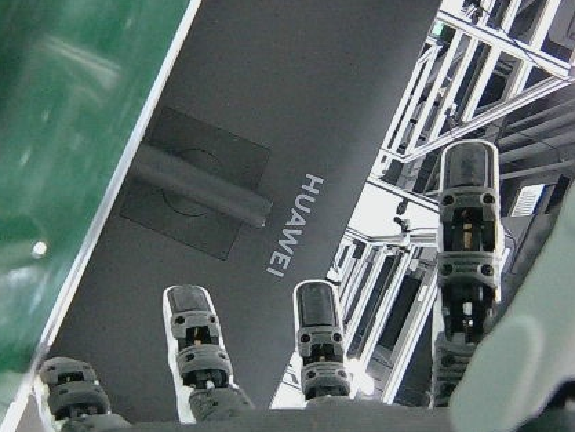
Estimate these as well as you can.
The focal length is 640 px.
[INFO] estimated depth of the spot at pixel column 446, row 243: 18.8 cm
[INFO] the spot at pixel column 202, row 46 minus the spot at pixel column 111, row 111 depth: 48.0 cm
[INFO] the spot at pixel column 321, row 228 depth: 64.8 cm
